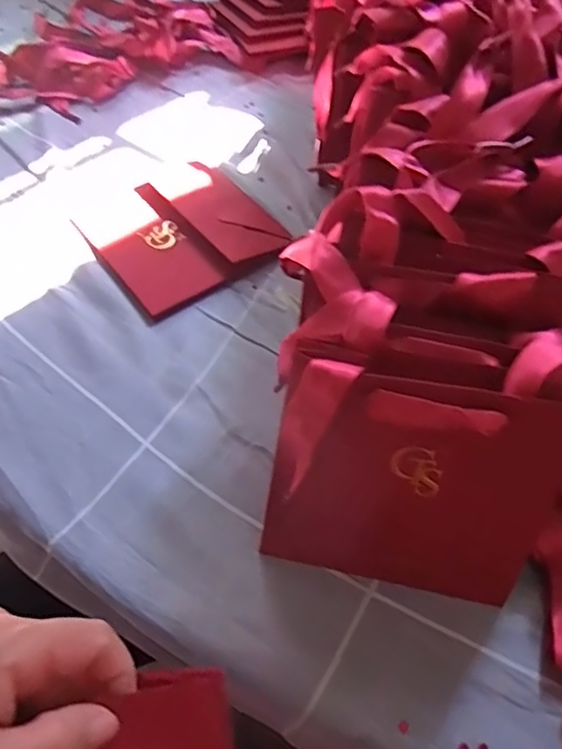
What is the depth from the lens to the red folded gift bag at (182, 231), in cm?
48.3
